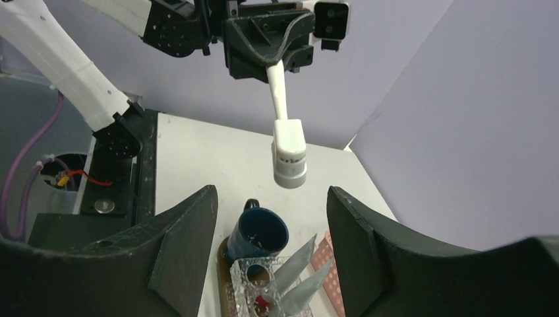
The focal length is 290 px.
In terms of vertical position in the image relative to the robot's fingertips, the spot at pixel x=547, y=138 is further up.
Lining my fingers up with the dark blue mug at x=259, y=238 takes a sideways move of 0.030 m left.
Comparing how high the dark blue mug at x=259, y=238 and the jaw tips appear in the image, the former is lower.
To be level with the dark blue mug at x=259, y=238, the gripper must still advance 0.148 m.
